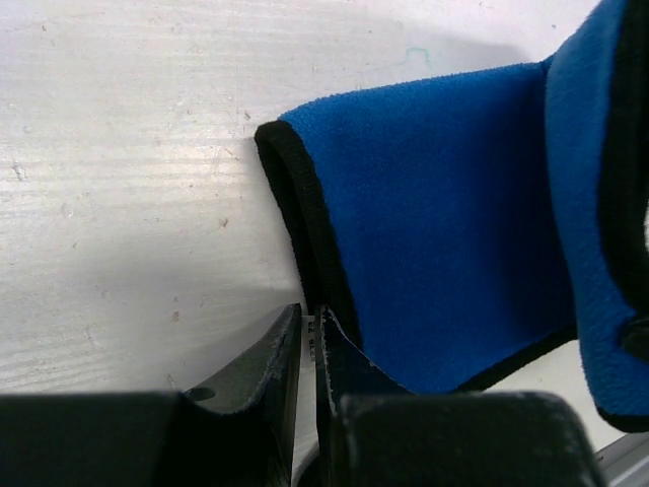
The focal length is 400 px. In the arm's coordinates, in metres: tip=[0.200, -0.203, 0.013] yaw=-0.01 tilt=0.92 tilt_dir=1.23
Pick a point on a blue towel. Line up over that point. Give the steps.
Blue towel: at (462, 210)
Where the gripper would land: (307, 311)
Error right in the picture ≈ 0.066 m
Error up in the picture ≈ 0.041 m
Picture right, in the arm's axes = (cos(yaw), sin(yaw)) = (cos(-0.01), sin(-0.01)) = (1.000, -0.010)
Picture up, in the arm's axes = (-sin(yaw), cos(yaw)) = (0.010, 1.000)
Move = error right × picture right + error up × picture up = 0.066 × (1.000, -0.010) + 0.041 × (0.010, 1.000) = (0.066, 0.040) m
New position = tip + move = (0.200, -0.203) + (0.066, 0.040) = (0.266, -0.163) m
Length of the move = √(0.066² + 0.040²) = 0.077 m
Lined up to begin with (within 0.02 m)? 0.077 ≥ 0.02, so no
